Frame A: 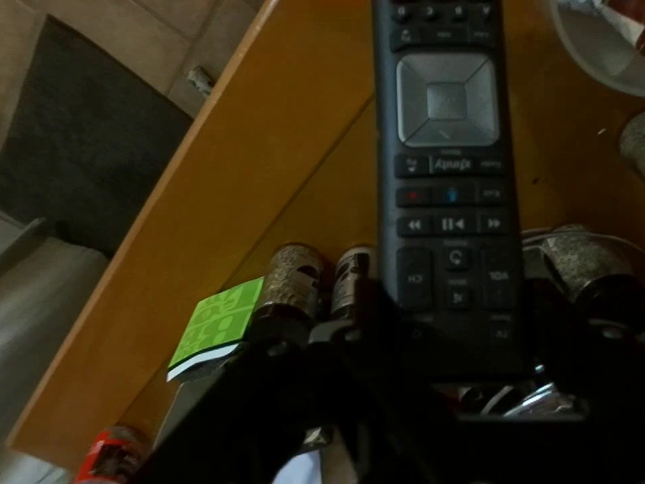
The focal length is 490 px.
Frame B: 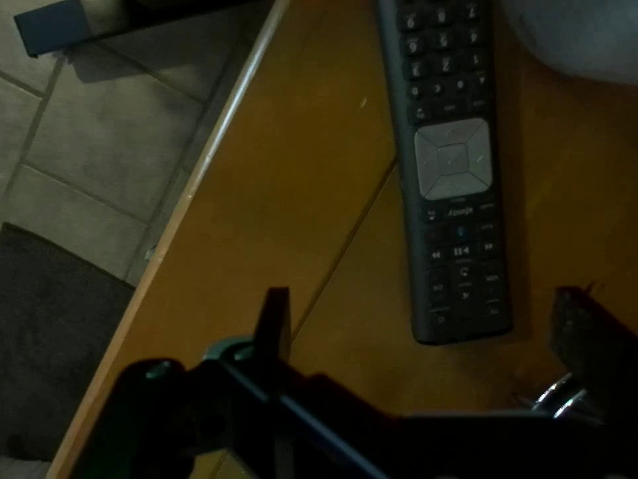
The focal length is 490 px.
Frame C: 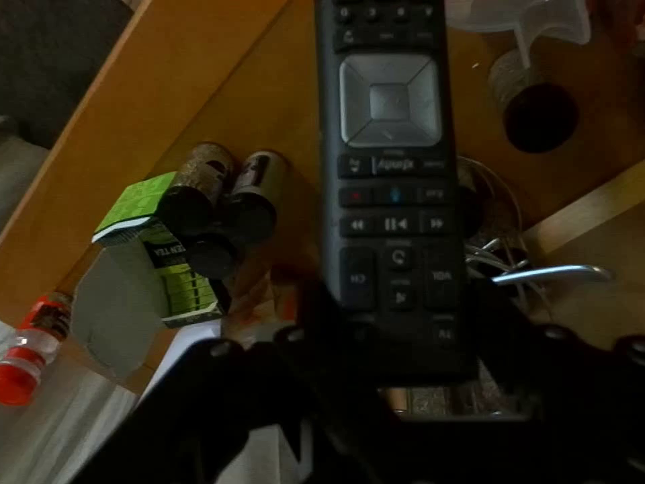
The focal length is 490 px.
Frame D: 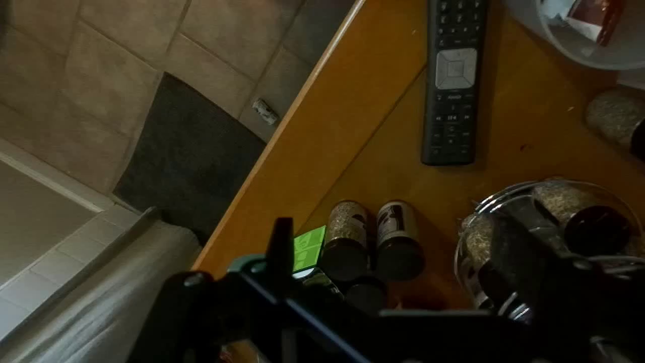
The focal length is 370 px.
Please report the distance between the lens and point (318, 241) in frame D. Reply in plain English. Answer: Point (318, 241) in frame D sits about 40.8 centimetres away.
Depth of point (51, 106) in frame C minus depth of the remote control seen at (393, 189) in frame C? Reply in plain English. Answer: The gap is 126.1 centimetres.
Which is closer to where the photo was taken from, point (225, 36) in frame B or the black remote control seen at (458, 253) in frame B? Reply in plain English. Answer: The black remote control seen at (458, 253) in frame B is closer to the camera.
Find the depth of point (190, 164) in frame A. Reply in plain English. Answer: Somewhere near 37.1 centimetres.
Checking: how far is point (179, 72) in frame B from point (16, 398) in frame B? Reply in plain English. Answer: Approximately 91.1 centimetres.
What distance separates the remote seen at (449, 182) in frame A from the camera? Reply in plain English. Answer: It's 15.9 centimetres away.
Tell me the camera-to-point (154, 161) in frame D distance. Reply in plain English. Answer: It's roughly 144.4 centimetres from the lens.
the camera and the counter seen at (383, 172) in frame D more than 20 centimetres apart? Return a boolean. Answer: true
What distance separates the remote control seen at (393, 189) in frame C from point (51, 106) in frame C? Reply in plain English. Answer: Looks like 155.2 centimetres.
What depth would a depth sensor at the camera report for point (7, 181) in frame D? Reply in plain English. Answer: Depth: 144.7 centimetres.
